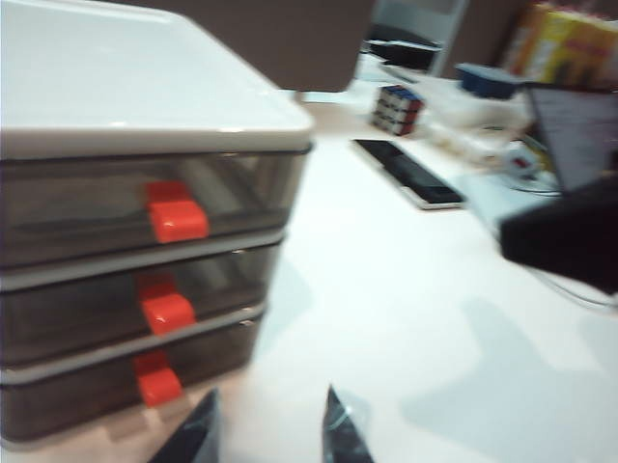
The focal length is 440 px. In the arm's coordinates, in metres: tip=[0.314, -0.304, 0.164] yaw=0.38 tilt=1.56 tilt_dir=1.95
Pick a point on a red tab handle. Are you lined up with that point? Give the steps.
Red tab handle: pixel (166, 311)
Going straight down, the gripper lands: below the image
Error right in the image ≈ -0.044 m
Error up in the image ≈ 0.080 m
Image right, in the arm's axes = (cos(yaw), sin(yaw)) = (cos(0.38), sin(0.38)) = (0.929, 0.371)
Image up, in the arm's axes = (-sin(yaw), cos(yaw)) = (-0.371, 0.929)
Move = error right * image right + error up * image up = -0.044 * (0.929, 0.371) + 0.080 * (-0.371, 0.929) = (-0.071, 0.058) m
New position = tip + move = (0.314, -0.304) + (-0.071, 0.058) = (0.243, -0.246) m
Distance to move = sqrt((-0.071)^2 + 0.058^2) = 0.092 m
Lined up (within 0.02 m)? 0.092 >= 0.02, so no
